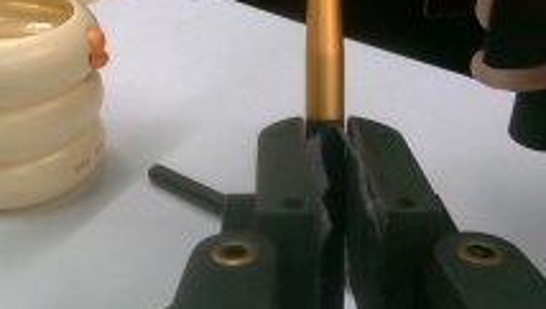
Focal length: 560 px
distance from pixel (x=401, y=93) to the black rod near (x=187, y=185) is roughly 23.6 cm
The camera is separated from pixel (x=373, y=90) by 47.8 cm.
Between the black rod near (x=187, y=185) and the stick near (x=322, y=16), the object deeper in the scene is the black rod.
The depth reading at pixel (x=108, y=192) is 32.7 cm.
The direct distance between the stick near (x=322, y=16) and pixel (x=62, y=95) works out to 22.0 cm.
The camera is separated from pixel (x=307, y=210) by 6.9 cm.
